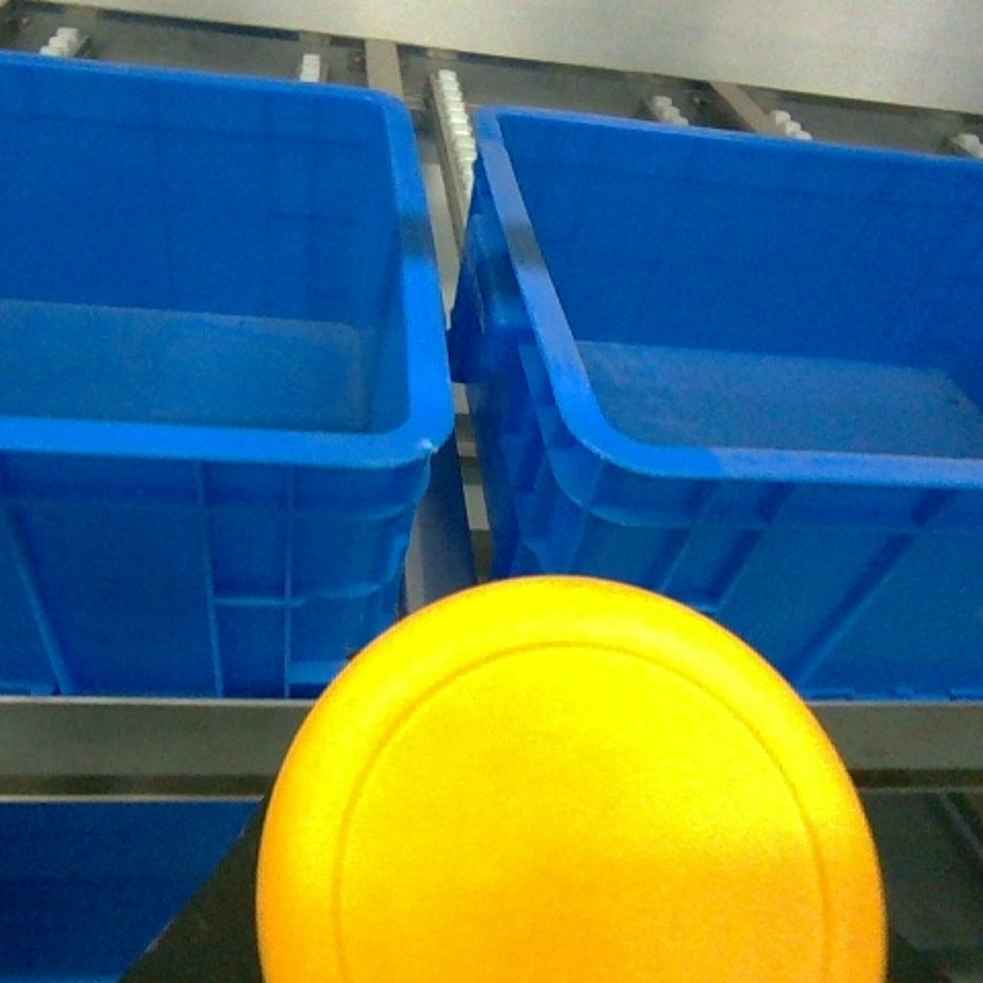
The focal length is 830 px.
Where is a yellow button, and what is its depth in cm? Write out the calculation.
Location: (566, 791)
Opposite edges: (277, 779), (850, 779)
Apparent span = 850 - 277 = 573 px
Real span ≈ 5.6 cm
Distance = focal length × real span / apparent span = 830 × 5.6 / 573 = 8.1 cm
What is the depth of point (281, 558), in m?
0.29
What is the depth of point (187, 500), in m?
0.26
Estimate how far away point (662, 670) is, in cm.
8.1
